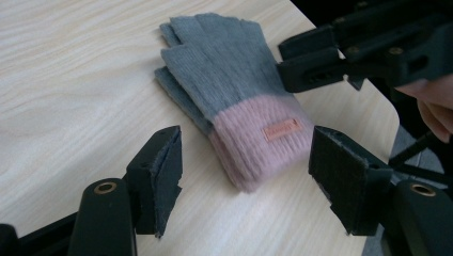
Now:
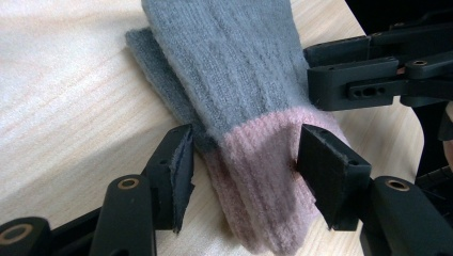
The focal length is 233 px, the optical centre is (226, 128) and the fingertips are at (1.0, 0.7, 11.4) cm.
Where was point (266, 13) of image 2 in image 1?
[241, 43]
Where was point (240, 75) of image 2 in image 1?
[222, 82]
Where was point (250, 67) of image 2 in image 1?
[227, 77]
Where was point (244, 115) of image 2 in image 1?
[226, 105]
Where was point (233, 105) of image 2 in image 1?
[219, 100]
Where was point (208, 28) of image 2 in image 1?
[200, 60]
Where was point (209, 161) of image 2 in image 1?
[212, 138]
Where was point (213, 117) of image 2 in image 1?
[207, 109]
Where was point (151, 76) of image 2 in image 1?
[171, 93]
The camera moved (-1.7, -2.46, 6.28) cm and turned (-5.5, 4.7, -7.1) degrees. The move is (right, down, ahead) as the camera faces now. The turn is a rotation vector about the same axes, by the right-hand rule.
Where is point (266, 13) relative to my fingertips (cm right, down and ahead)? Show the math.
In image 1: (241, 43)
Lens distortion: small
Corrected for the turn = (241, 43) rotated by (5.5, -4.7, 7.1) degrees = (234, 19)
Shift in x = 234 − 266 = -32 px
Pixels from centre = 234 − 226 = 8 px
Depth = (focal length × move right − pixels from centre × move ahead) / shift = (233 × (-1.7) − 8 × 6.28) / (-32) = (-396.1 − 50.24) / (-32) = -446.34 / (-32) = 13.9 cm
Right of the camera = (x − centre x) × depth / focal length = (266 − 226) × 13.9 / 233 = 2.4 cm
Down from the camera = (y − centre y) × depth / focal length = (13 − 128) × 13.9 / 233 = -6.9 cm
From the fingertips = (right, down, depth) − fingertips = (2.4, -6.9, 13.9) − (1.0, 0.7, 11.4) = (1.4, -7.6, 2.5) cm
If I closed now, would that point be between the fingertips? no
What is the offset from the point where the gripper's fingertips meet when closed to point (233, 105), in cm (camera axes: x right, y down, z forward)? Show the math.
In image 1: (219, 100)
Lens distortion: small, but the shift is too small to rely on once the turn is undone
Depth by eye ≈ 10.5 cm
Right of the camera = (x − centre x) × depth / focal length = (233 − 226) × 10.5 / 233 = 0.3 cm
Down from the camera = (y − centre y) × depth / focal length = (105 − 128) × 10.5 / 233 = -1.0 cm
From the fingertips = (right, down, depth) − fingertips = (0.3, -1.0, 10.5) − (1.0, 0.7, 11.4) = (-0.7, -1.7, -0.9) cm
If I closed now, would that point be between the fingertips? no
